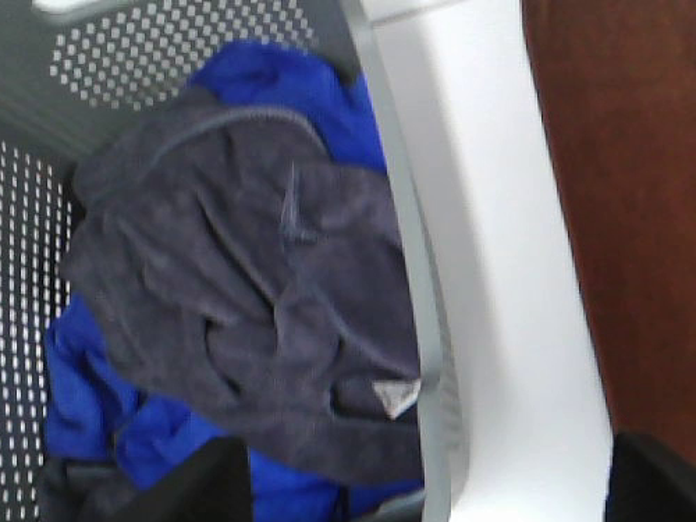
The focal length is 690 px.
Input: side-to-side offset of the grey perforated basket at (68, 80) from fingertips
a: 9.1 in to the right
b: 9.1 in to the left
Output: b
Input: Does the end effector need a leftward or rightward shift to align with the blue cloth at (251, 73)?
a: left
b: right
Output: a
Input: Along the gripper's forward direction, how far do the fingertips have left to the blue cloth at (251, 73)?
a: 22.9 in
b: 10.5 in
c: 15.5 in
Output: c
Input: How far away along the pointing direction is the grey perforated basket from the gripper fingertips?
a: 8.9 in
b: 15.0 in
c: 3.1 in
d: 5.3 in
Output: b
